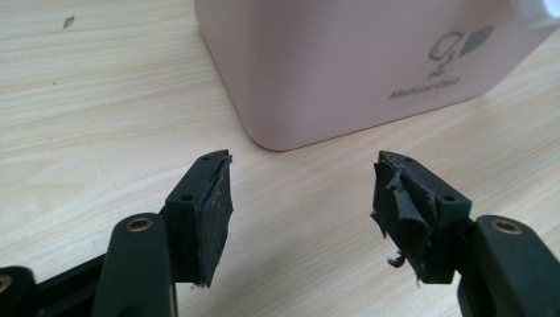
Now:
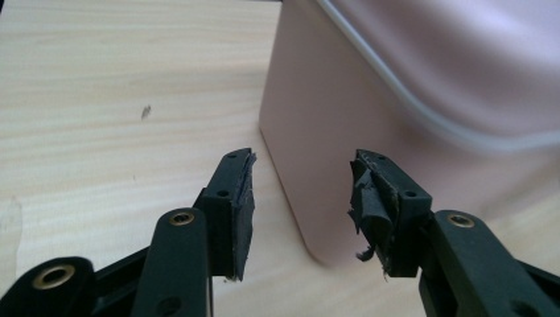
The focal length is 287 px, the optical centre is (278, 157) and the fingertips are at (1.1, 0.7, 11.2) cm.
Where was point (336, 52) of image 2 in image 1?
out of view
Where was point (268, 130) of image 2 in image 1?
[211, 35]
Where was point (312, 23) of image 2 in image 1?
out of view
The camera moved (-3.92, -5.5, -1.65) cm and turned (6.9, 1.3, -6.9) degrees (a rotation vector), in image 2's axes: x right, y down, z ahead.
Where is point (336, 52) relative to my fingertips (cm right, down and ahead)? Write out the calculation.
Same point in image 1: out of view, so can't triangulate
Depth by eye ~ 13.3 cm
Right of the camera = (x - centre x) * depth / focal length = (336 - 278) * 13.3 / 287 = 2.7 cm
Down from the camera = (y - centre y) * depth / focal length = (52 - 157) * 13.3 / 287 = -4.9 cm
Offset = (right, down, depth) - fingertips = (2.7, -4.9, 13.3) - (1.1, 0.7, 11.2) = (1.6, -5.6, 2.1) cm
Is that point where the fingertips would close? no
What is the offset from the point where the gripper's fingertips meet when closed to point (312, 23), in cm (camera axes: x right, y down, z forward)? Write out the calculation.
Same point in image 1: out of view, so can't triangulate
Depth by eye ~ 15.9 cm
Right of the camera = (x - centre x) * depth / focal length = (312 - 278) * 15.9 / 287 = 1.9 cm
Down from the camera = (y - centre y) * depth / focal length = (23 - 157) * 15.9 / 287 = -7.4 cm
Offset = (right, down, depth) - fingertips = (1.9, -7.4, 15.9) - (1.1, 0.7, 11.2) = (0.8, -8.1, 4.7) cm
Is that point where the fingertips would close? no
